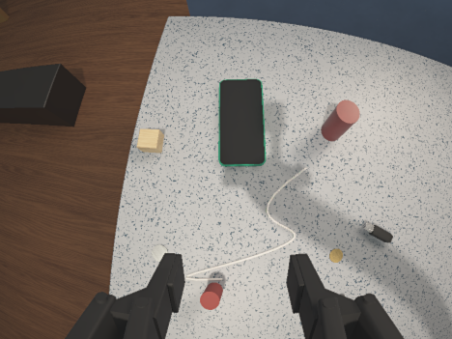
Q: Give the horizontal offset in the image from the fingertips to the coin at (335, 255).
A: right by 14.8 cm
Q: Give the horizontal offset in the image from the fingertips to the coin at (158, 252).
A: left by 11.3 cm
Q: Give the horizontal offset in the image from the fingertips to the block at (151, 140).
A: left by 12.5 cm
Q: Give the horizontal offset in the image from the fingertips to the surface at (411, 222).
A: right by 29.0 cm
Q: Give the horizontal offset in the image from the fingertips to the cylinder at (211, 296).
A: left by 2.9 cm
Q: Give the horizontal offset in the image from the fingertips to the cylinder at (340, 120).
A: right by 13.5 cm
